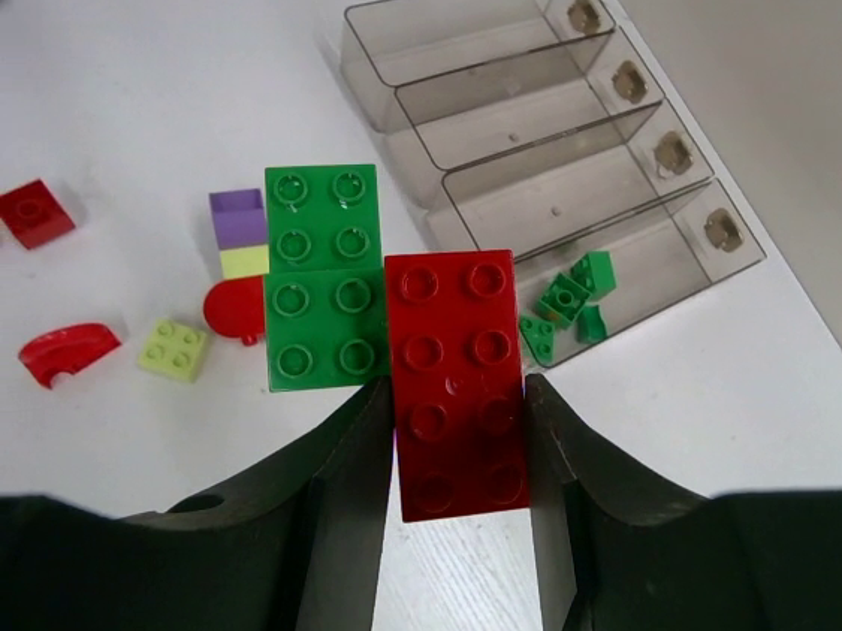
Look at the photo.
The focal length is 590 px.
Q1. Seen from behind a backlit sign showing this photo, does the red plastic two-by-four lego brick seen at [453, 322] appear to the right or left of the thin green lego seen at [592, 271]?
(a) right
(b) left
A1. (a) right

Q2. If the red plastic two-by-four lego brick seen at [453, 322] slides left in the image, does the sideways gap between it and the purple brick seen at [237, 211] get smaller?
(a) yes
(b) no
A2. (a) yes

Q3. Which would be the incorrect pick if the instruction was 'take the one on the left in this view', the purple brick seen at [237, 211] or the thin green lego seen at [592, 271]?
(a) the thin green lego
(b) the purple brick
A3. (a) the thin green lego

